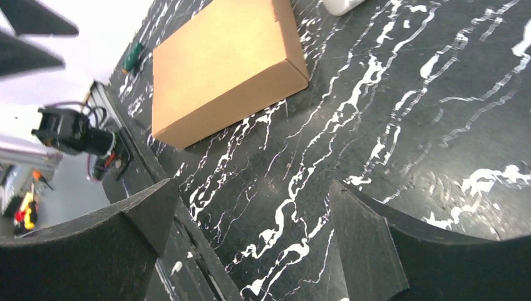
How far left/right must the TCP travel to sit in line with the brown corrugated cardboard box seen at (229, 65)? Give it in inches. Answer in JSON. Count right as positive. -> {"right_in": -1.5}
How far away does the brown corrugated cardboard box sit from the point where this was shot? Give it in inches. Answer in JSON. -> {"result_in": 14.7}
